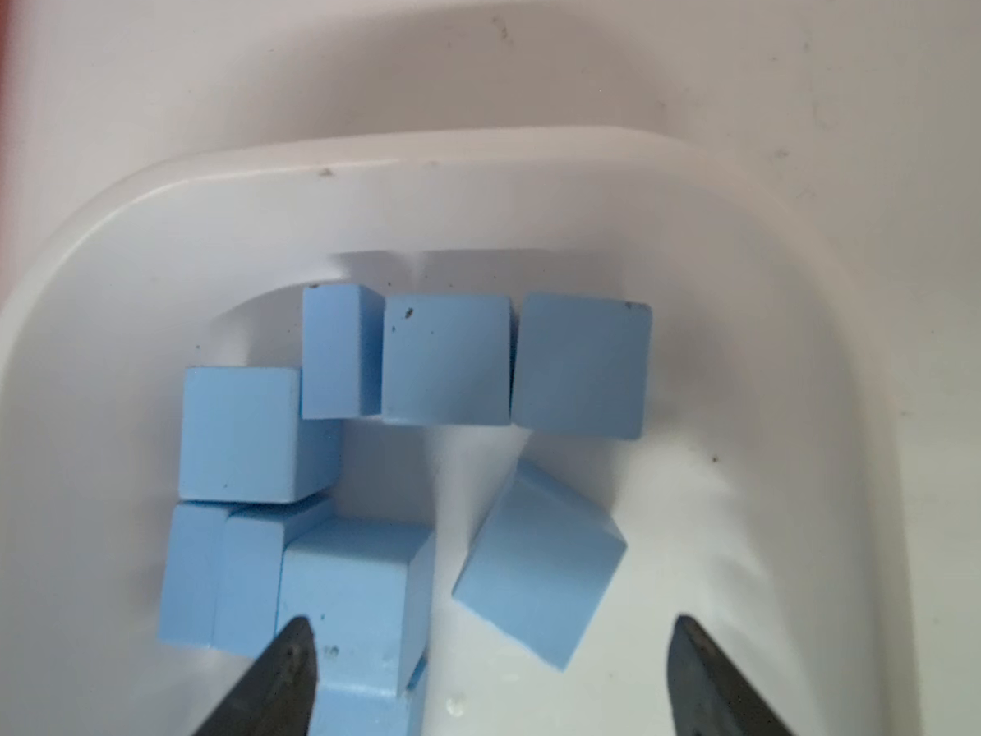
fingertip distance (the blue cube near (253, 457))	7.2 cm
the light blue block near (549, 546) offset left or right	Right by 1.2 cm
